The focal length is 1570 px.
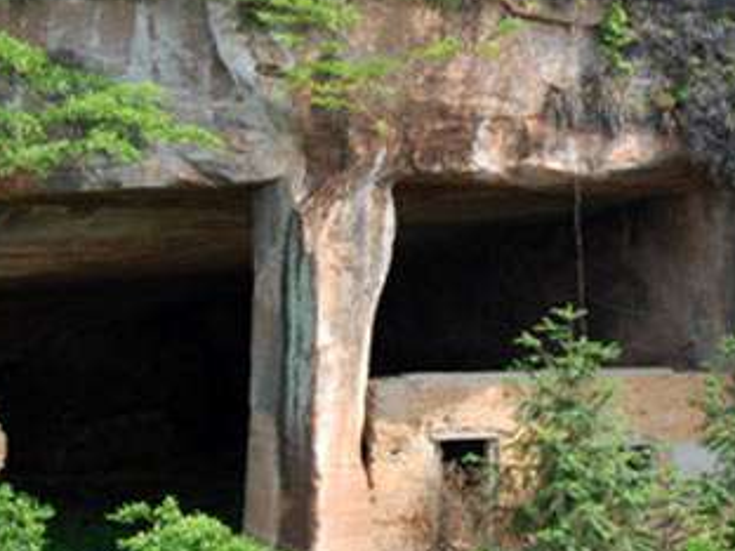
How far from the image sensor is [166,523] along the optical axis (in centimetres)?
847

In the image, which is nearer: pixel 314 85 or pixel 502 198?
pixel 314 85

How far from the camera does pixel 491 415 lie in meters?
12.3

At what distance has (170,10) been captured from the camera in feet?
37.2

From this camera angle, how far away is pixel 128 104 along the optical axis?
420 inches

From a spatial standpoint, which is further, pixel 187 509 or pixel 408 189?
pixel 187 509

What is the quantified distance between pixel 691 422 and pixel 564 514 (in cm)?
272

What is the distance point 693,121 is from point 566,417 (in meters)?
3.27

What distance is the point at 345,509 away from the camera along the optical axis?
1156 cm

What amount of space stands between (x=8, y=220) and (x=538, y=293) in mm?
5503

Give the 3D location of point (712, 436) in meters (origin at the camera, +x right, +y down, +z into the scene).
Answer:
(2.50, 1.17, 11.32)

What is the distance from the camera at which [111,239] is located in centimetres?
1312

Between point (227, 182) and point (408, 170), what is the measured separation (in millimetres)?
1409

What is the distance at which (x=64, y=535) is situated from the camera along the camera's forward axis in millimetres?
14616

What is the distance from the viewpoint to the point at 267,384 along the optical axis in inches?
465

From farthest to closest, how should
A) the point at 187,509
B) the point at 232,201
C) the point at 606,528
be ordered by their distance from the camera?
the point at 187,509 → the point at 232,201 → the point at 606,528

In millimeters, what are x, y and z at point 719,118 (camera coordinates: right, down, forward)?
(2914, -1292, 12771)

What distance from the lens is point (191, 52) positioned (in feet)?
37.3

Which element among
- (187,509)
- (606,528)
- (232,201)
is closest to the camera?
(606,528)

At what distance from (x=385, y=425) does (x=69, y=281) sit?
418 centimetres

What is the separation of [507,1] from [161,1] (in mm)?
2691

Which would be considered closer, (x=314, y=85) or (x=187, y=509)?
(x=314, y=85)

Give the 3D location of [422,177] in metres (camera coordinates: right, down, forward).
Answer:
(0.44, -0.77, 12.28)
